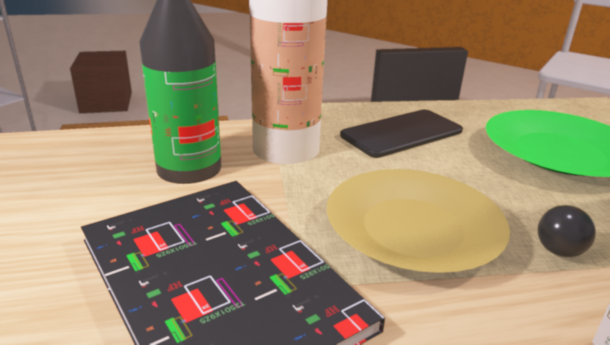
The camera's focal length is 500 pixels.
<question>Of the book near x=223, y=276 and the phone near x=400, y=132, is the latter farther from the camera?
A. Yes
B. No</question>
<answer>A</answer>
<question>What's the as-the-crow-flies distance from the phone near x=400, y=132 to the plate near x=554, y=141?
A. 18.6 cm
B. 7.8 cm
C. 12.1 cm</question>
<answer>A</answer>
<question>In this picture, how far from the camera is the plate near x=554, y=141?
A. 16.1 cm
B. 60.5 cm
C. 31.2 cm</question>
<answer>B</answer>
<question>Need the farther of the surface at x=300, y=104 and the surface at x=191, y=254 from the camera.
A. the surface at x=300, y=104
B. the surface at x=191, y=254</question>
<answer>A</answer>
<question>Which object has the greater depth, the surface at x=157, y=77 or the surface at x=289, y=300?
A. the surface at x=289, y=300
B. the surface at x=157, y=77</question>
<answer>B</answer>
